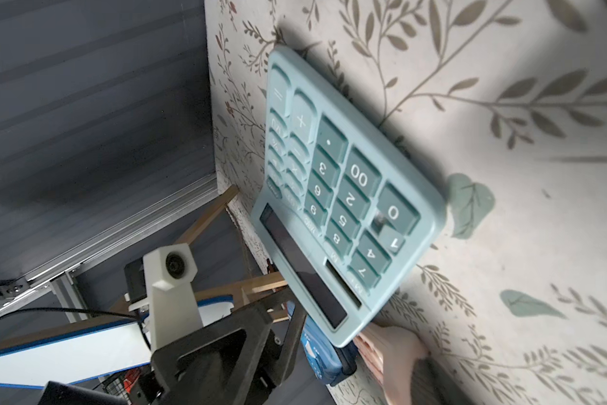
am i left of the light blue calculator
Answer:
yes
